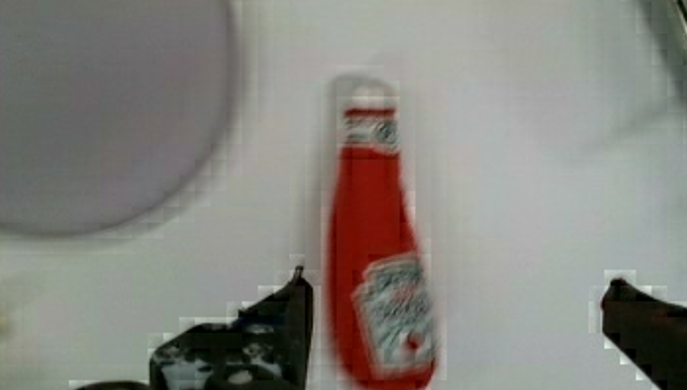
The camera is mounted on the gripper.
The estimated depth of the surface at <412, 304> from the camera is 36 centimetres.
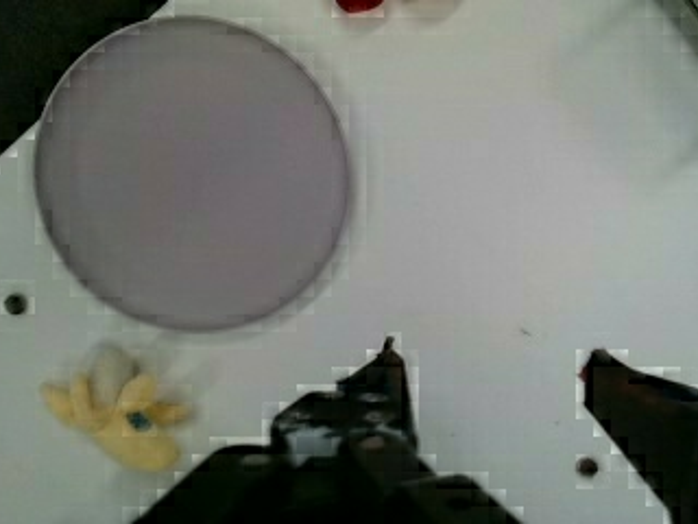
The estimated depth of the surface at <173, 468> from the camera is 54 centimetres.
